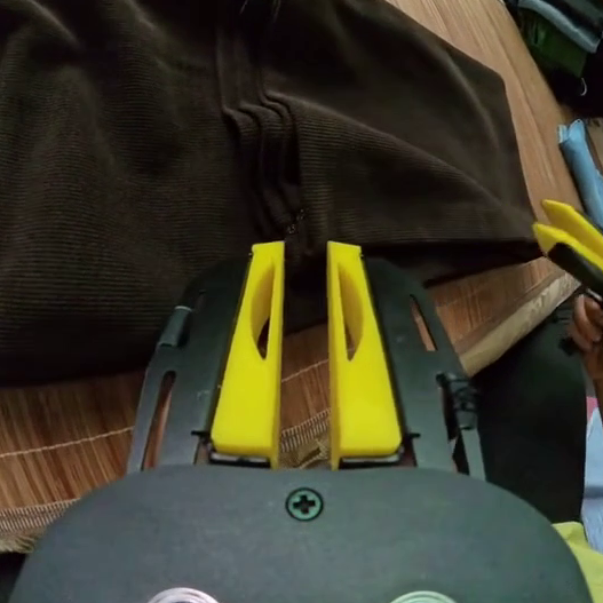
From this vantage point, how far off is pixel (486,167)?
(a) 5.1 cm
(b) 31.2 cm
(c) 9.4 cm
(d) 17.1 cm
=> (b)
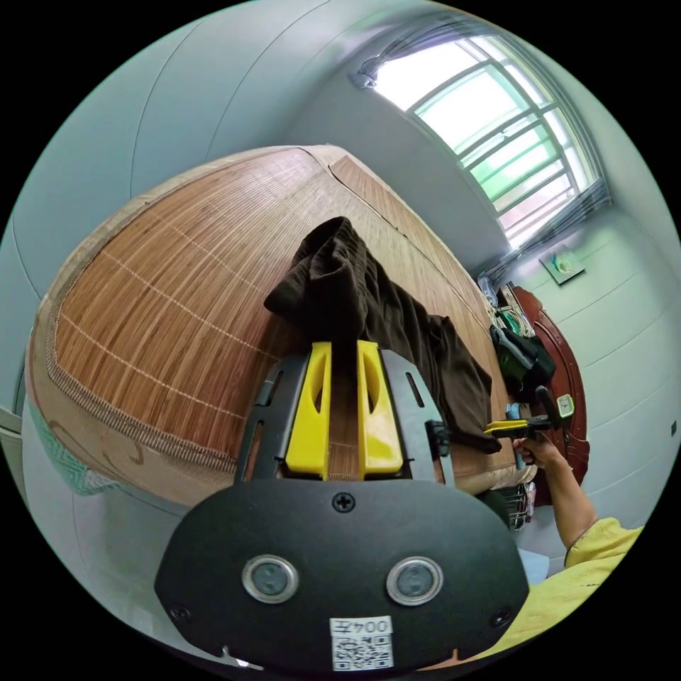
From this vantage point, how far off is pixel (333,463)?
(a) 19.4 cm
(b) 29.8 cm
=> (a)
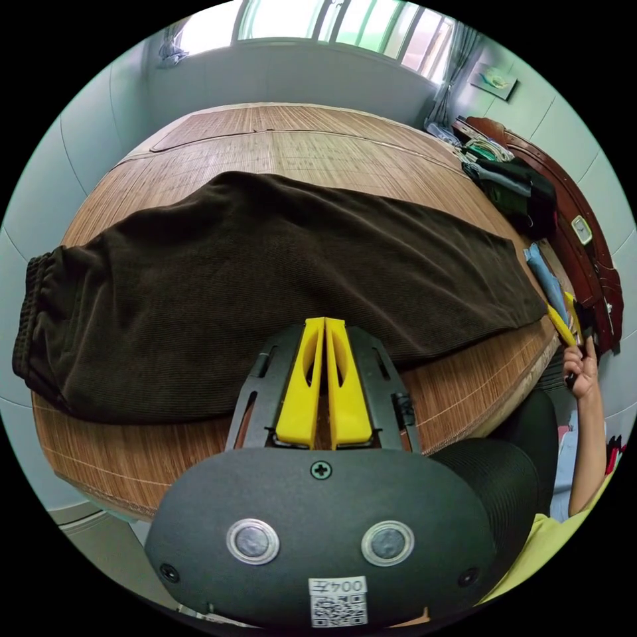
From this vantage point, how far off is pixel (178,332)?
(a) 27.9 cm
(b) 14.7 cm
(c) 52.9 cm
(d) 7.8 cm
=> (b)
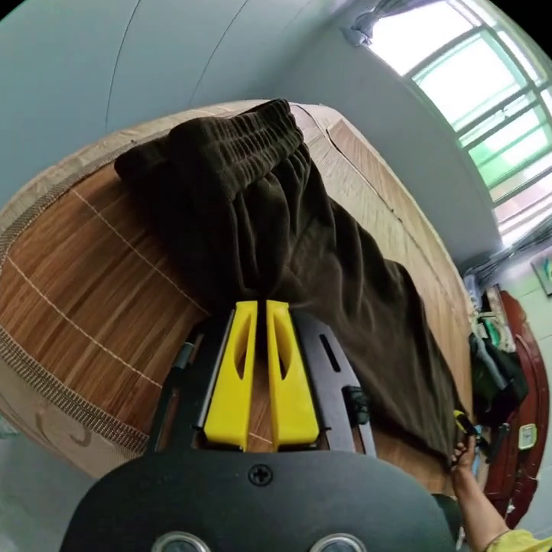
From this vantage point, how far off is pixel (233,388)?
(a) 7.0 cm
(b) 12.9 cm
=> (a)
